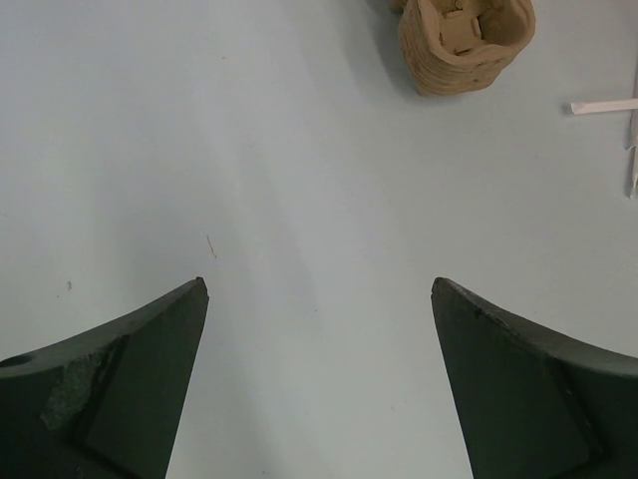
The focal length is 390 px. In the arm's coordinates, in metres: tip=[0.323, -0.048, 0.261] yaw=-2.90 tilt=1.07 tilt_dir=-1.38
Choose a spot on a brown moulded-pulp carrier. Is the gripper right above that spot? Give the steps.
Brown moulded-pulp carrier: at (457, 42)
Going straight down, the gripper lands at: (300, 306)
Gap right in the picture ≈ 0.156 m
Gap up in the picture ≈ 0.257 m
Picture right, in the arm's axes = (cos(yaw), sin(yaw)) = (cos(-2.90), sin(-2.90)) = (-0.971, -0.239)
Picture up, in the arm's axes = (-sin(yaw), cos(yaw)) = (0.239, -0.971)
Move = gap right · picture right + gap up · picture up = 0.156 · (-0.971, -0.239) + 0.257 · (0.239, -0.971) = (-0.090, -0.287) m
Goal = tip + move = (0.323, -0.048) + (-0.090, -0.287) = (0.233, -0.335) m
Length of the move = √((-0.090)² + (-0.287)²) = 0.301 m
Lined up (within 0.02 m)? 0.301 ≥ 0.02, so no
